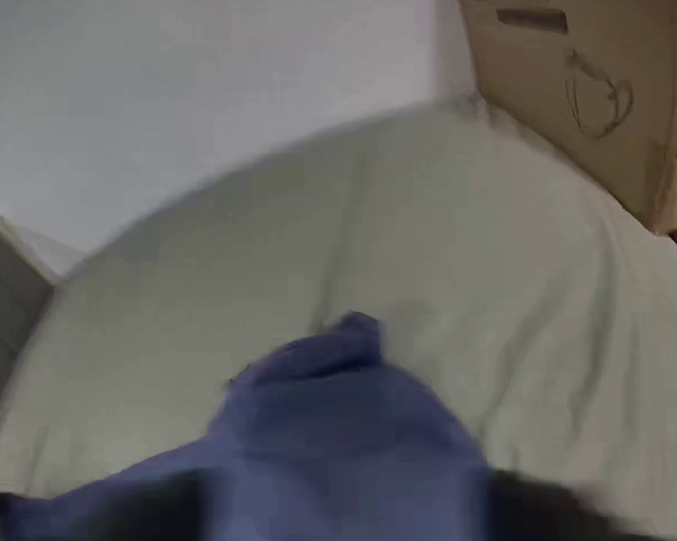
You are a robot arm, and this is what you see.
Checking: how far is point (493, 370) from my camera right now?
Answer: about 7.3 in
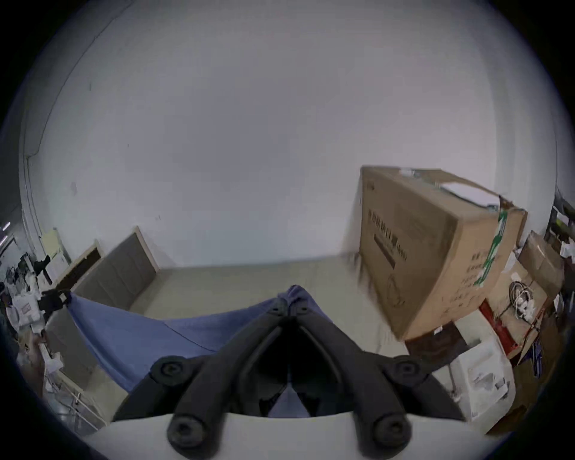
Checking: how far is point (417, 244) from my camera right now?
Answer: about 14.8 in
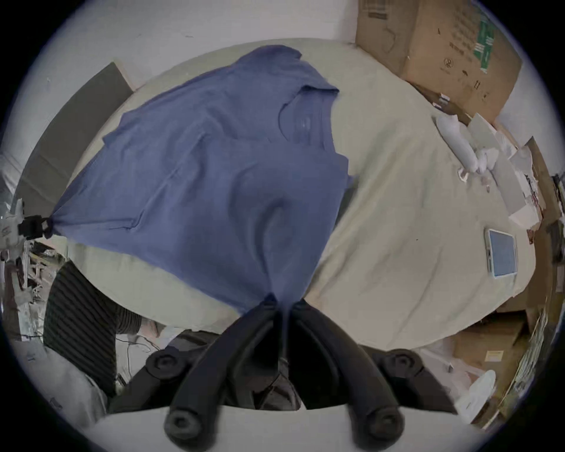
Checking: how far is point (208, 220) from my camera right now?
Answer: about 6.8 in
